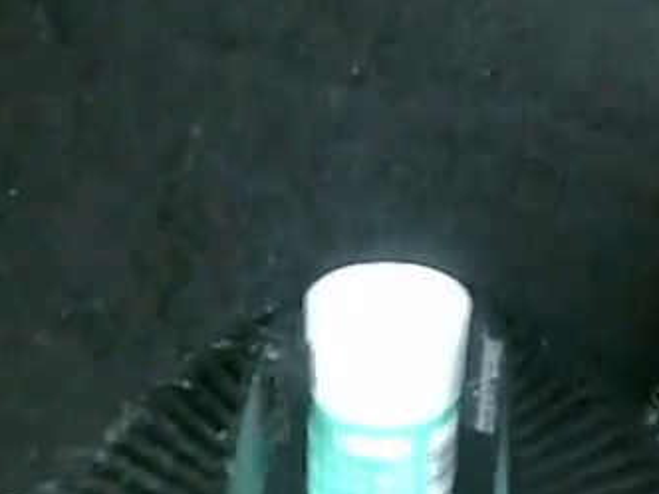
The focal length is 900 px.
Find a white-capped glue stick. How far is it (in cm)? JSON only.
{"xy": [386, 322], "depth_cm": 11.6}
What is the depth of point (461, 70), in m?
0.11
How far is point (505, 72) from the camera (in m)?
0.11
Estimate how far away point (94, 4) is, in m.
0.10
